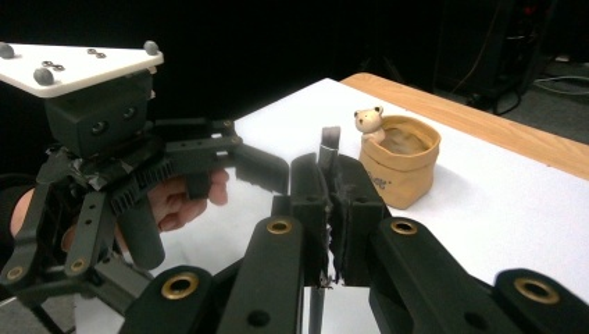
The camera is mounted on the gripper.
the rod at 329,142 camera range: 105 millimeters
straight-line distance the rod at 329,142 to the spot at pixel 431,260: 54 millimeters
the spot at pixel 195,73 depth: 1102 millimeters
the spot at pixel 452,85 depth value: 1559 millimeters
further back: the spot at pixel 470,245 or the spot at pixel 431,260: the spot at pixel 470,245
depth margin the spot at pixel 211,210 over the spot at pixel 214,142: 180 millimeters
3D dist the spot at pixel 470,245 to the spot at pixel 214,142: 254 millimeters
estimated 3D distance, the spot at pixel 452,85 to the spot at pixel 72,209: 1742 millimeters
